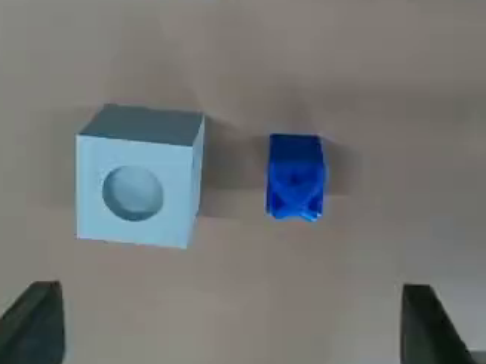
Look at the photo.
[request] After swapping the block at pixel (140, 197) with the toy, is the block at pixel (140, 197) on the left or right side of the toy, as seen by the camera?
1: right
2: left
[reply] 1
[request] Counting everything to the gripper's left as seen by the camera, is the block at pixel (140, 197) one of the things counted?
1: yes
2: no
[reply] 1
